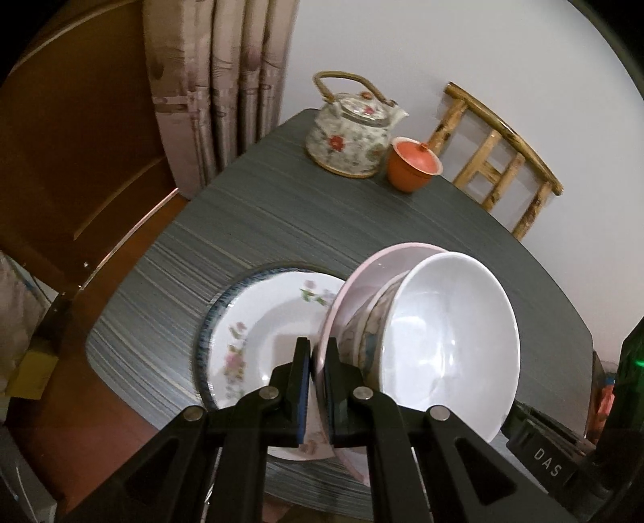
Say which is more distant from the camera: pixel (240, 260) or pixel (466, 240). pixel (466, 240)
Say which is more distant from the camera: pixel (376, 343) or pixel (298, 107). pixel (298, 107)
Say which is more distant from the camera: pixel (215, 173) or pixel (137, 321). pixel (215, 173)
